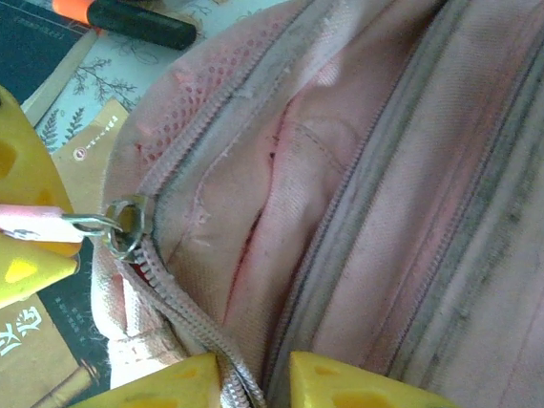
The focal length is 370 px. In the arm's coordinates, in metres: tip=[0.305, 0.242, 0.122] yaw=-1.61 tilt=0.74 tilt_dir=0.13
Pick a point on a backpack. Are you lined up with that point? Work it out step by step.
Backpack: at (335, 172)
Where the gripper would land if lowered straight down: (256, 371)
Offset right in the image: about 0.024 m
Offset up in the image: about 0.055 m
Image right, in the arm's axes = (cos(yaw), sin(yaw)) = (cos(-1.61), sin(-1.61)) = (-0.039, -0.999)
Image up, in the arm's axes = (-sin(yaw), cos(yaw)) = (0.999, -0.039)
Move = offset right * image right + offset up * image up = 0.024 * (-0.039, -0.999) + 0.055 * (0.999, -0.039) = (0.054, -0.026) m
New position = tip + move = (0.305, 0.242) + (0.054, -0.026) = (0.359, 0.216) m
Distance to move = sqrt(0.054^2 + (-0.026)^2) = 0.060 m
Lined up (within 0.02 m)? 0.060 >= 0.02, so no
